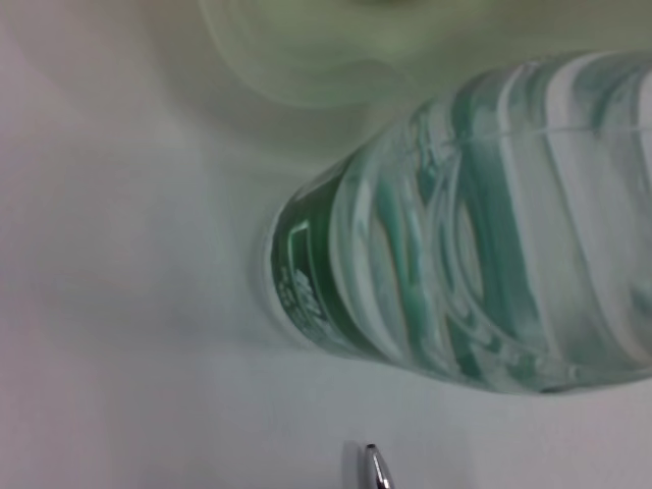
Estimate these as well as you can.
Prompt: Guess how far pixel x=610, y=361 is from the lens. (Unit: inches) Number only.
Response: 3.5

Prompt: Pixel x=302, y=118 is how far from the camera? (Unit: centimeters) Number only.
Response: 21.6

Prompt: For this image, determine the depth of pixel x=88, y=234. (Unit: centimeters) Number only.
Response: 19.2

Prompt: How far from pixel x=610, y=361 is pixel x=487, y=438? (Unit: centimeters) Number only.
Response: 14.6

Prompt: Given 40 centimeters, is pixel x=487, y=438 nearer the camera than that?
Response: yes

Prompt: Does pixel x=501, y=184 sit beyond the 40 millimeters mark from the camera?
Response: yes

